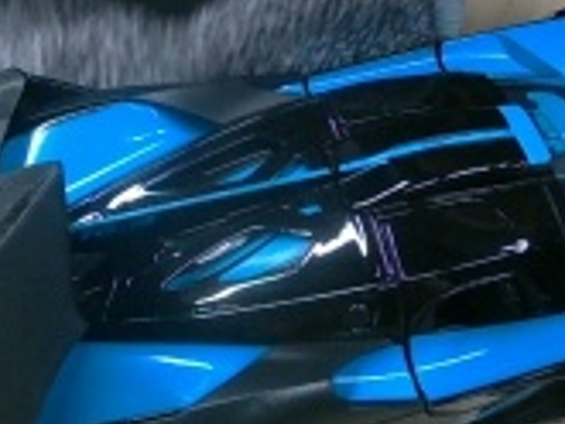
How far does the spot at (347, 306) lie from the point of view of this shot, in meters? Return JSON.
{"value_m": 0.090}
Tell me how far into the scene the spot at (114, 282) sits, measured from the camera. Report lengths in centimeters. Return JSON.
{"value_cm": 9.2}
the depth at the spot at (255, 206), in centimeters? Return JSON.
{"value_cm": 9.5}
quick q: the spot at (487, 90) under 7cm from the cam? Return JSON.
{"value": false}
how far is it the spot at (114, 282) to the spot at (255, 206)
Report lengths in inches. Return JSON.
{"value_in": 0.8}
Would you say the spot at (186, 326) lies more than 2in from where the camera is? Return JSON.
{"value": true}
